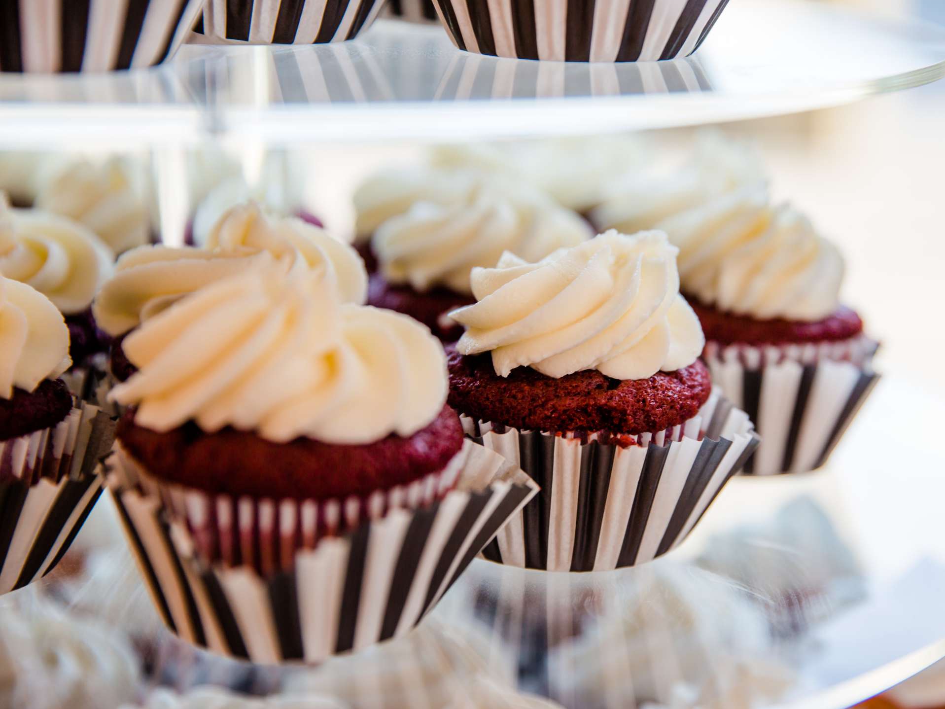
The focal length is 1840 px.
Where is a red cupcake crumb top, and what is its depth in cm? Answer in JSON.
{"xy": [289, 459], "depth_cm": 34.5}
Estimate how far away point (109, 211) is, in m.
0.496
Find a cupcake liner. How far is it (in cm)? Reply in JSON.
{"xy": [323, 573], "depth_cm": 34.8}
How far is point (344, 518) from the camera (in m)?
0.351
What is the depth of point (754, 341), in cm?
46.2
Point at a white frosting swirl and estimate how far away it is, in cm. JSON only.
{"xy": [284, 362], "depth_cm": 34.3}
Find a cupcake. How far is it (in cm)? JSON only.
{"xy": [296, 467], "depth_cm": 34.4}
